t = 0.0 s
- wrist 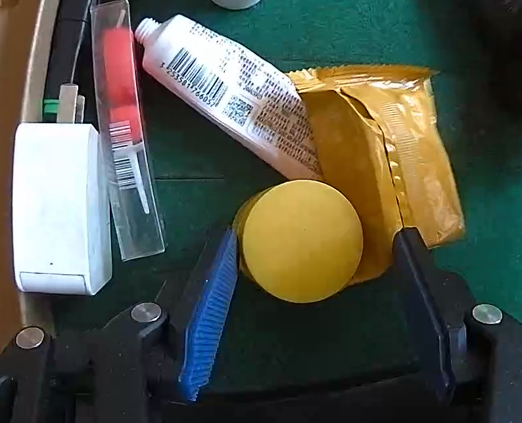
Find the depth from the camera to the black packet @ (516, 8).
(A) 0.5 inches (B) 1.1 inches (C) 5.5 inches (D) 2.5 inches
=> (C) 5.5 inches
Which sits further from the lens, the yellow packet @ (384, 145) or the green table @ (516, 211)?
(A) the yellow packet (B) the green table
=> (B) the green table
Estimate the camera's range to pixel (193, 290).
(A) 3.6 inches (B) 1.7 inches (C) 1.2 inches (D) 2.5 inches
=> (A) 3.6 inches
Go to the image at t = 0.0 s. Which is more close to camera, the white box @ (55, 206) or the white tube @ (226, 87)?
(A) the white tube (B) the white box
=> (B) the white box
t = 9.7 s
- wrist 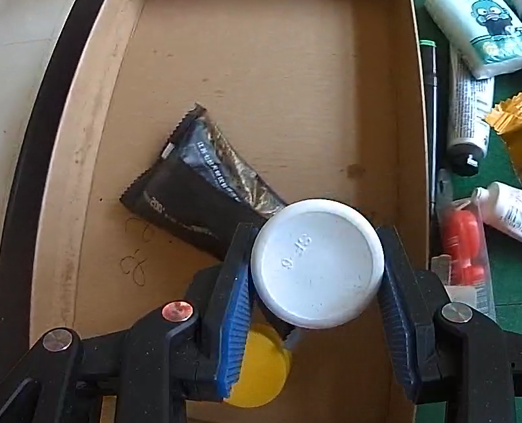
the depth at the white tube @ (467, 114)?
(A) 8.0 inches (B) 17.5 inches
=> (A) 8.0 inches
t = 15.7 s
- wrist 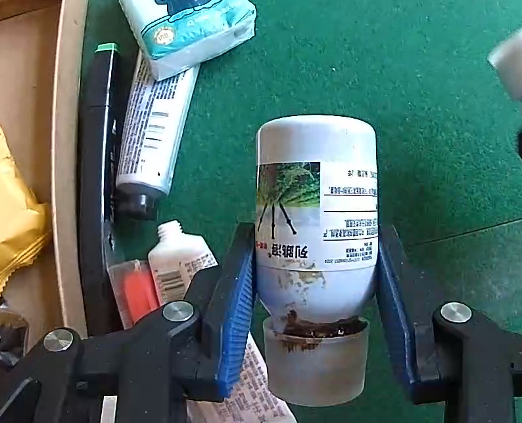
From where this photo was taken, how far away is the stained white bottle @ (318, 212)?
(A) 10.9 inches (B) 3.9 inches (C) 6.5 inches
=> (B) 3.9 inches
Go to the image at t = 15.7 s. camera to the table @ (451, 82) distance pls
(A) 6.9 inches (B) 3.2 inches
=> (A) 6.9 inches
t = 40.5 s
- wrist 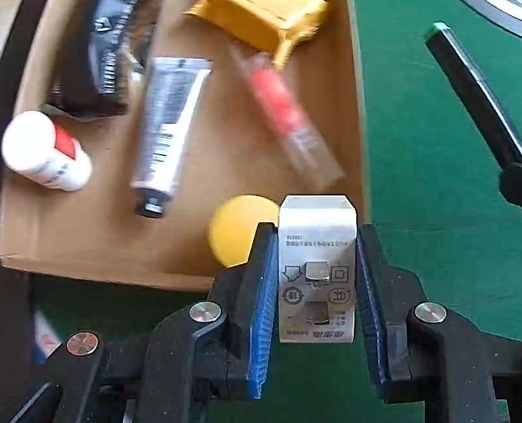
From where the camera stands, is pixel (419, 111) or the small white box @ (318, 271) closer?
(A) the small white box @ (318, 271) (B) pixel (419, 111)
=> (A) the small white box @ (318, 271)
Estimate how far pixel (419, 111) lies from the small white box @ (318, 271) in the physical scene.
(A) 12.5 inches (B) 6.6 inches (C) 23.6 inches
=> (B) 6.6 inches
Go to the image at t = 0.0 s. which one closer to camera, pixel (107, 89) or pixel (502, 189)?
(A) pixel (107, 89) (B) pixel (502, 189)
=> (A) pixel (107, 89)
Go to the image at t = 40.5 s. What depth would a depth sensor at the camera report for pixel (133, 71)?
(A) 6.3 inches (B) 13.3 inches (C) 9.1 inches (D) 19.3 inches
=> (C) 9.1 inches
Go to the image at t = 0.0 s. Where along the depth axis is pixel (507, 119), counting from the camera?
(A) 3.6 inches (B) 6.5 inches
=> (B) 6.5 inches
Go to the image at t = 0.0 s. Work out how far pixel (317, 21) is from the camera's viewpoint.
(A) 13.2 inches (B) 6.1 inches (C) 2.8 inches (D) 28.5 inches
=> (B) 6.1 inches
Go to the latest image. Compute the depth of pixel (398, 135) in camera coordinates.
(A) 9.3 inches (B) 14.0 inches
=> (A) 9.3 inches
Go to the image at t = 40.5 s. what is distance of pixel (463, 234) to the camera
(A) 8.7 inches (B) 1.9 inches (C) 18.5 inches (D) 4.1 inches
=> (A) 8.7 inches
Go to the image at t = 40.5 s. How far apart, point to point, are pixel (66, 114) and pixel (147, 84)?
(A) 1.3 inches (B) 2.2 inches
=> (B) 2.2 inches
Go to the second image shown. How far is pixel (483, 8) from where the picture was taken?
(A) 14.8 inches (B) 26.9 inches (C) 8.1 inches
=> (C) 8.1 inches
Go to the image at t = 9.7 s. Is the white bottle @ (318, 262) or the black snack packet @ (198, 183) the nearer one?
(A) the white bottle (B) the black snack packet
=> (A) the white bottle
